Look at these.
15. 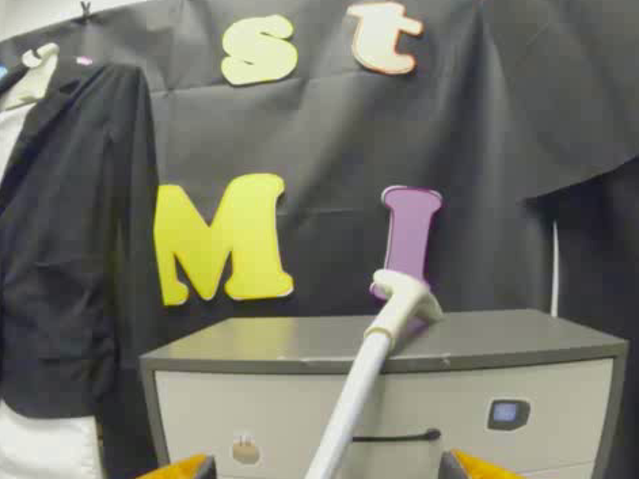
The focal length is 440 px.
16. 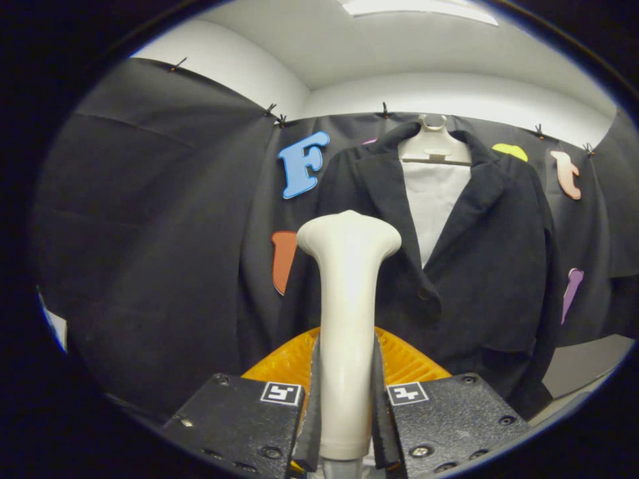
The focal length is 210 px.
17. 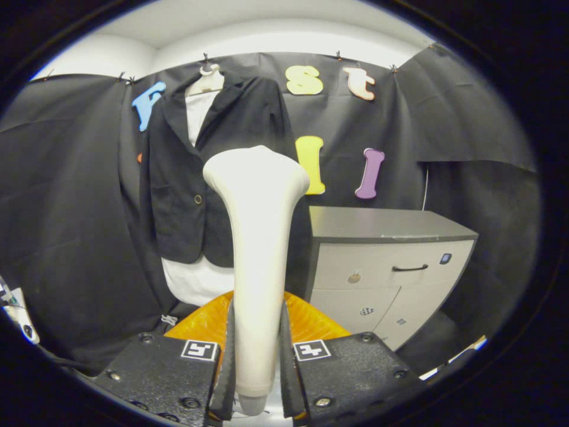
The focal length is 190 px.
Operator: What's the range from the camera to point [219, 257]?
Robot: ~45.7 centimetres
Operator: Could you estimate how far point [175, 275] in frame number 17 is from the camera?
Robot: ~46.5 centimetres
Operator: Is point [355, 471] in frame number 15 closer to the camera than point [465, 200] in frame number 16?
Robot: No
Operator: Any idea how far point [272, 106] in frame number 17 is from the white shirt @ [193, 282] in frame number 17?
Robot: ~60.5 centimetres
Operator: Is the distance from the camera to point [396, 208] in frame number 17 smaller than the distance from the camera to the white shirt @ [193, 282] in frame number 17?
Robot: No
